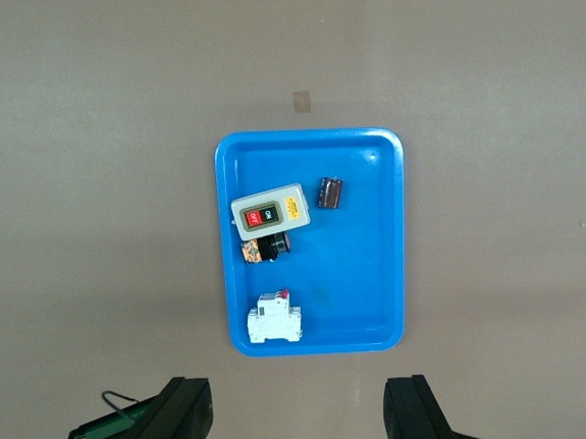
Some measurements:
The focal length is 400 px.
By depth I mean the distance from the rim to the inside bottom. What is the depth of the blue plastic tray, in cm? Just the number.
3.1

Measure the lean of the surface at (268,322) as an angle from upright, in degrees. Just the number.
86

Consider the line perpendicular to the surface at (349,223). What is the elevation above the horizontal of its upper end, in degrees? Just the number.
90

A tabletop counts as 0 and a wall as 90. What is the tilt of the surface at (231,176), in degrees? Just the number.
62

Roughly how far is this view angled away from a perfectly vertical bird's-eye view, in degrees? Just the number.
8

